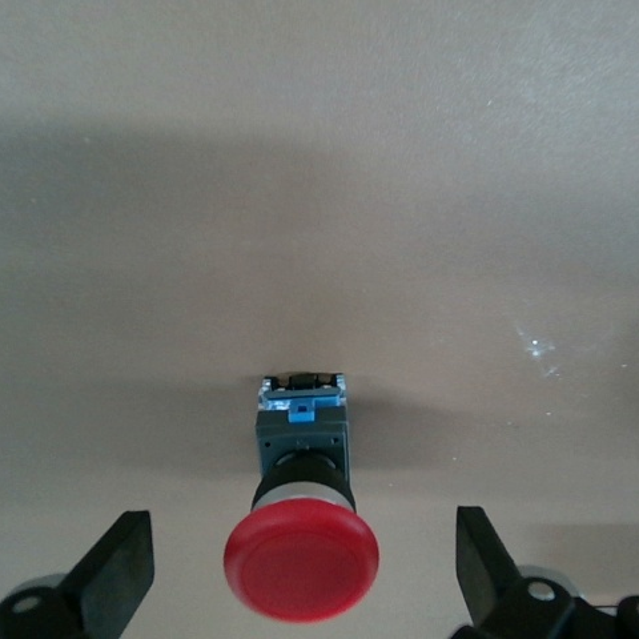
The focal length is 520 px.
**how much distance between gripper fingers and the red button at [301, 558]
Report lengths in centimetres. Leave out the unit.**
4.2

